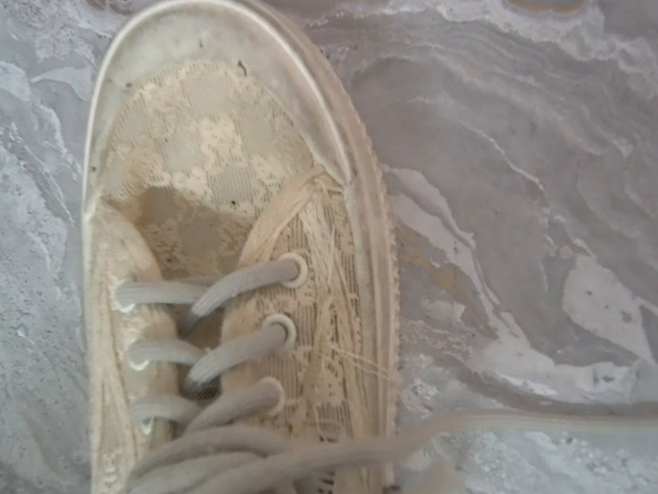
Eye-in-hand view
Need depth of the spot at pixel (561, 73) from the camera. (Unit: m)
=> roughly 0.164 m
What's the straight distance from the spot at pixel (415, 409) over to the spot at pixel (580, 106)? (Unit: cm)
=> roughly 11.5 cm
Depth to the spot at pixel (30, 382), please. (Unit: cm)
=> roughly 18.0 cm
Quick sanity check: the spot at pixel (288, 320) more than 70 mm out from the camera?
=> yes
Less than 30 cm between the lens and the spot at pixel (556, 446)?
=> yes
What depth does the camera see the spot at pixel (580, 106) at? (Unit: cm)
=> roughly 16.2 cm
